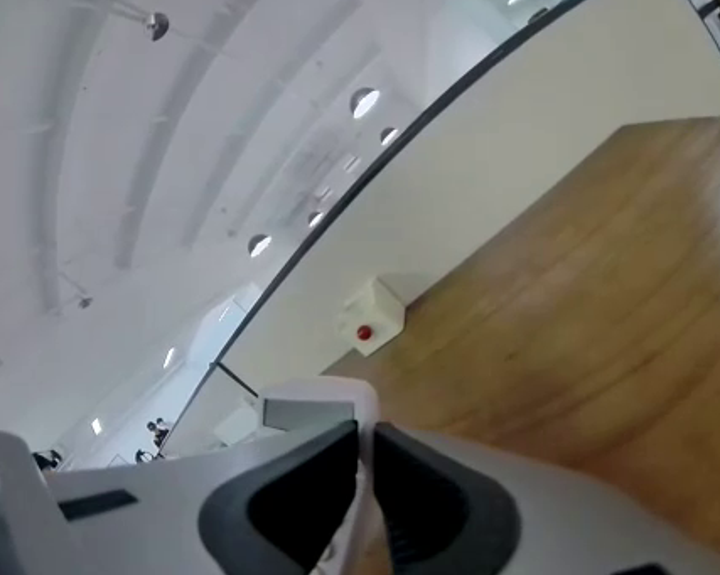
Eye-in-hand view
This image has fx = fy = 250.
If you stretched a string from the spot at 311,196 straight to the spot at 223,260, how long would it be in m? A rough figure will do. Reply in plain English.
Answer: About 2.2 m, straight-line.
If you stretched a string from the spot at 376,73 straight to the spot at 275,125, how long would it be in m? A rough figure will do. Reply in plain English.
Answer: About 1.9 m, straight-line.
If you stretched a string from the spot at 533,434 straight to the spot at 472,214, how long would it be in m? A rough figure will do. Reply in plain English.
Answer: About 0.4 m, straight-line.
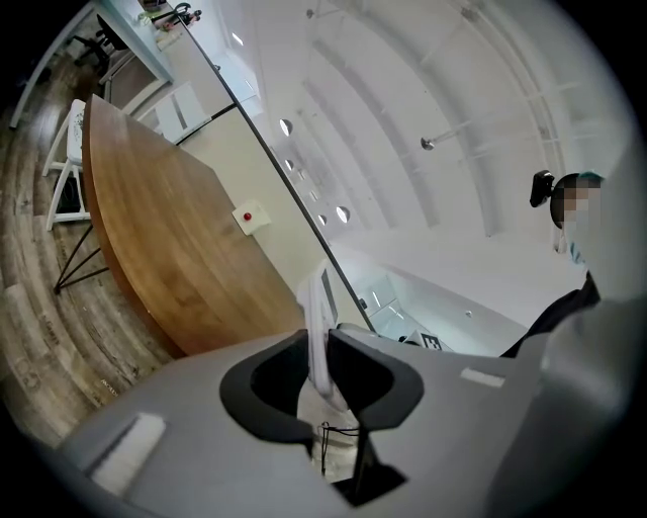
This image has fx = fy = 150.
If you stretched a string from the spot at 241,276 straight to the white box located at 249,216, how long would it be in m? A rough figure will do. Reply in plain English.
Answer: About 0.3 m, straight-line.
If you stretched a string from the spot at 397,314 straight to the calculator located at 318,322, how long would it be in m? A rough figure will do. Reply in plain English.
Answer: About 4.6 m, straight-line.
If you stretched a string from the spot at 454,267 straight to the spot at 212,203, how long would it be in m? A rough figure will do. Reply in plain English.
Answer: About 3.0 m, straight-line.
